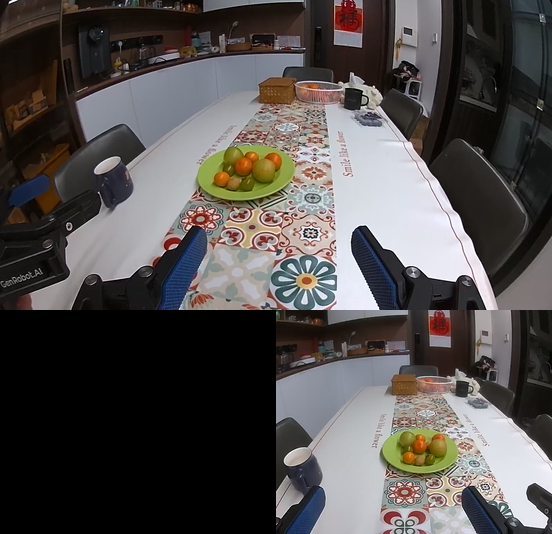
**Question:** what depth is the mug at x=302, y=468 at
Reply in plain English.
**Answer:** It's roughly 299 mm from the lens.

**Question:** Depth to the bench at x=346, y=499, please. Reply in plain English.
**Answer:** Roughly 323 mm.

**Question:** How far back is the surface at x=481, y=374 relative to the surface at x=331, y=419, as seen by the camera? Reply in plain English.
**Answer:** Around 1517 mm deeper.

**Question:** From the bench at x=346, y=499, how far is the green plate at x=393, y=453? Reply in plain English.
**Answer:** 190 mm or so.

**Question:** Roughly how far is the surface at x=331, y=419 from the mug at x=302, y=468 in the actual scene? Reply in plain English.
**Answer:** About 460 mm.

